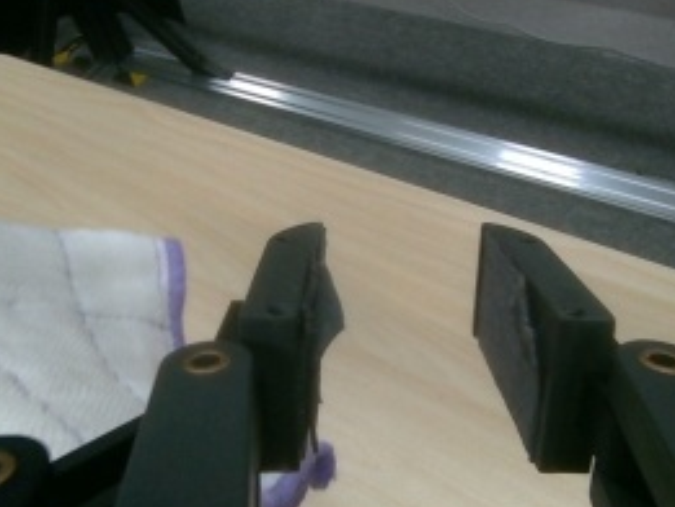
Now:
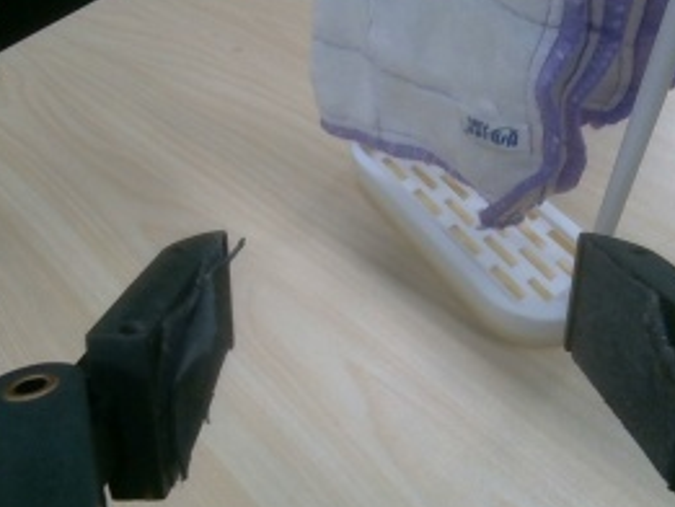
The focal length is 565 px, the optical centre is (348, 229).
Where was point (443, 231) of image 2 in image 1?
out of view
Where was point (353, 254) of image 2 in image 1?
out of view
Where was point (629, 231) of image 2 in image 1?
out of view
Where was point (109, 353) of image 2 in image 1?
on the gripper
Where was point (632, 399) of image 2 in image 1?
on the gripper
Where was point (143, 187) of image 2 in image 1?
out of view
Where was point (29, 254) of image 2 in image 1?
out of view
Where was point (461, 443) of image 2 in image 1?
out of view
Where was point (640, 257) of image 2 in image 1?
on the gripper
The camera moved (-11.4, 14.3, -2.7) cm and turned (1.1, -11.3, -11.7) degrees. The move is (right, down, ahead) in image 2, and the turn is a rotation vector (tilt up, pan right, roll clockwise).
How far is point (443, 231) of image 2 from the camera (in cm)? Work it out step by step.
Match in image 1: out of view, so can't triangulate
Estimated depth ≈ 27.2 cm
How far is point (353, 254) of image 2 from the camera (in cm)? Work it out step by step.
Match in image 1: out of view, so can't triangulate
Estimated depth ≈ 30.0 cm
